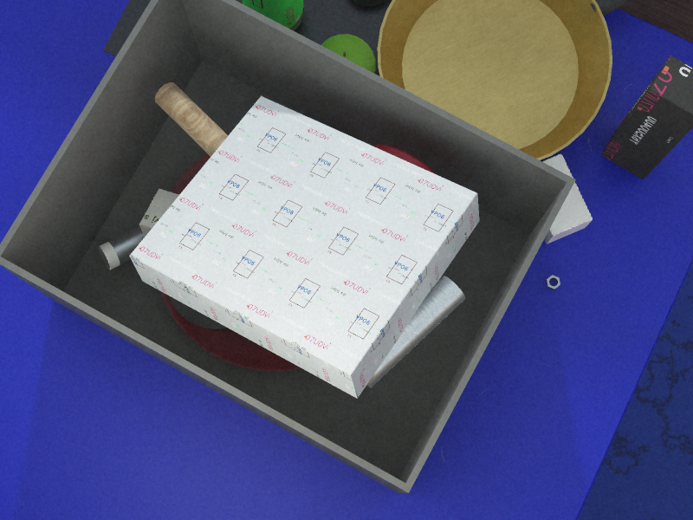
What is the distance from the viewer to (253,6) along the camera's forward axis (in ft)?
4.04

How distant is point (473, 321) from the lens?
4.079 ft

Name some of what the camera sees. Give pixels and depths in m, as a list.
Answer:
- box (308, 243): 1.023 m
- pan (504, 64): 1.293 m

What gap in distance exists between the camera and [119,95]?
1.11 meters

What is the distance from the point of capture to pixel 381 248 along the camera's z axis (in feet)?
3.32

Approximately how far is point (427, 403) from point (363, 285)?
0.891 ft

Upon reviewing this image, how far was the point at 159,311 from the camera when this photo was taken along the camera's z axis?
1.25m

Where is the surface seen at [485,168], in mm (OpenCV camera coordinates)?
(128, -84, 1130)

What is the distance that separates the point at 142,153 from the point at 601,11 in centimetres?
49.5

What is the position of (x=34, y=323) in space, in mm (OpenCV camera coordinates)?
(-317, 65, 1247)

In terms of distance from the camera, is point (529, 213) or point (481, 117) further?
point (481, 117)

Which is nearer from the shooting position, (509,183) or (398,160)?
(398,160)

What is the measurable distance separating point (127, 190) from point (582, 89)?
0.48 m

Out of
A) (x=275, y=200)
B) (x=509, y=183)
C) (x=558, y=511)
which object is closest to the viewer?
(x=275, y=200)

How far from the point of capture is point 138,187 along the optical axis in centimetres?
126.9

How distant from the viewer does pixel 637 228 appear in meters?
1.26

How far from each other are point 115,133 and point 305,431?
13.73 inches

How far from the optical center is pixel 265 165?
3.517 feet
